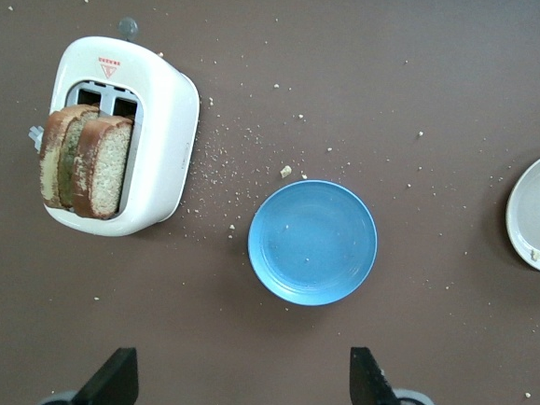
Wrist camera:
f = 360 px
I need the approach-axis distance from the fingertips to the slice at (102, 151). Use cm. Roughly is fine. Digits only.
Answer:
19
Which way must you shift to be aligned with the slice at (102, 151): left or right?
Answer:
left
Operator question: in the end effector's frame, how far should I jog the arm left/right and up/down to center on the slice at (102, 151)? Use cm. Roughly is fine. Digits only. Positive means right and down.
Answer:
(-15, -11)
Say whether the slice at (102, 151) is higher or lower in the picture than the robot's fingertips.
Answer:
higher
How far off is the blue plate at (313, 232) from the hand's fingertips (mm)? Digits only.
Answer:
414
